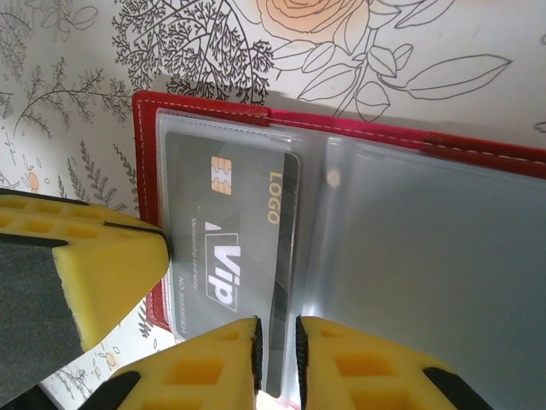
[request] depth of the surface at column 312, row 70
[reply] 3.6 in or so.
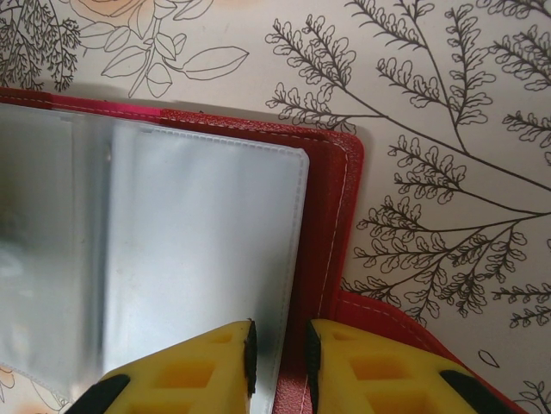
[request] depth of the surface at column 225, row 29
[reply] 3.6 in or so.
